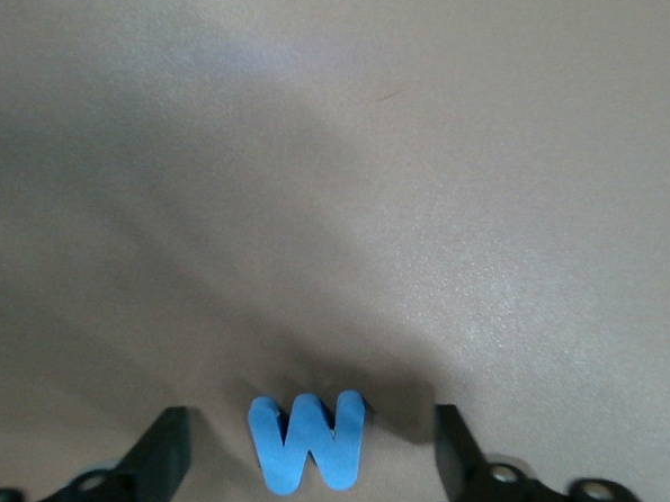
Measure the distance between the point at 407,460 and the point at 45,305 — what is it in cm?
13.8

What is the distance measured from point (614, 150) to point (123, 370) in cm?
18.7

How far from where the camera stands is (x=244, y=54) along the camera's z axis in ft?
0.477

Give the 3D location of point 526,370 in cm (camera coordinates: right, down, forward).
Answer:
(6.9, 4.3, 15.4)

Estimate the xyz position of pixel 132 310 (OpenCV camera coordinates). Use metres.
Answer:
(-0.070, 0.020, 0.150)

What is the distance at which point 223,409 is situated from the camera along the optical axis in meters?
0.153

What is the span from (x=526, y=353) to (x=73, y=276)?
0.526 ft

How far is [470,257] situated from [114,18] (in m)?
0.144

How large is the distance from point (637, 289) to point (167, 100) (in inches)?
6.95

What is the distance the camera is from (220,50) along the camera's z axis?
5.72 inches

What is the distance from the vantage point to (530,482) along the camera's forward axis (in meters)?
0.102

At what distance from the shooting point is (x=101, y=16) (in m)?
0.144

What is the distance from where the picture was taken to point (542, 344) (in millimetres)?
153

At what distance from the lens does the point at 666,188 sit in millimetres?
150

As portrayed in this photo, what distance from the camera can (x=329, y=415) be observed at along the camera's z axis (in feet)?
0.503

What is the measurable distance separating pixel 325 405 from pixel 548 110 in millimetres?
128

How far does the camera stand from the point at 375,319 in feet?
0.498

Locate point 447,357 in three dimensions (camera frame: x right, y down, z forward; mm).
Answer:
(40, 38, 153)
